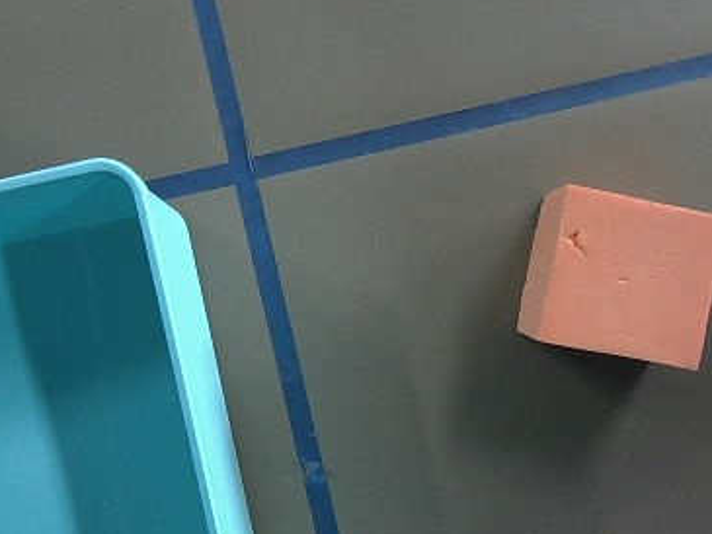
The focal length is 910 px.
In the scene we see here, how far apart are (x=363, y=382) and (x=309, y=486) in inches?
2.01

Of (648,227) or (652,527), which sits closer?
(648,227)

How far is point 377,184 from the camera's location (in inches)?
15.61

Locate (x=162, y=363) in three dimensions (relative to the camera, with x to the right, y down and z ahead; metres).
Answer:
(-0.083, 0.042, 0.396)

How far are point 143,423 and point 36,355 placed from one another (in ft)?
0.179

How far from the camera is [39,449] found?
15.64 inches

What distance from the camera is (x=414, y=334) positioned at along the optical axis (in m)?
0.397

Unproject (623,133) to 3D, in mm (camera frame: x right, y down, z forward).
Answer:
(117, -59, 394)

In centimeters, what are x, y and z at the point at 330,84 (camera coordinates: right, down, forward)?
(-1.1, -7.9, 39.7)

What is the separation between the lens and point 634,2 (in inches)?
15.50

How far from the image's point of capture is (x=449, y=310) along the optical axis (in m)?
0.396

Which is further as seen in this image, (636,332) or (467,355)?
(467,355)

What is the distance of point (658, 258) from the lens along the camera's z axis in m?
0.337

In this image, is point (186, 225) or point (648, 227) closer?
point (648, 227)

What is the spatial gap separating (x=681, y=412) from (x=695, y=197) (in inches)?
3.74

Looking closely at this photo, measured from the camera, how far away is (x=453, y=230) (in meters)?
0.396

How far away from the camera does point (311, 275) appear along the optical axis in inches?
15.65

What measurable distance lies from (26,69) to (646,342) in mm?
282

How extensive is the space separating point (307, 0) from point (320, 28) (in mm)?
13

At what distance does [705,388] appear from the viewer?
0.394 meters

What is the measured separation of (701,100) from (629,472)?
0.168m
